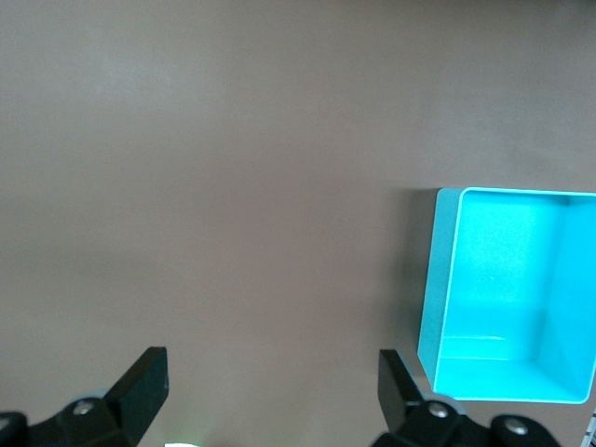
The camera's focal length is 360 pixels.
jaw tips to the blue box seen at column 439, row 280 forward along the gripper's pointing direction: 380 millimetres
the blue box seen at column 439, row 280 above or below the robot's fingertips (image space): above
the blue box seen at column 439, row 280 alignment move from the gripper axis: right: 227 millimetres, then down: 71 millimetres
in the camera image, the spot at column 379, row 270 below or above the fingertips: above
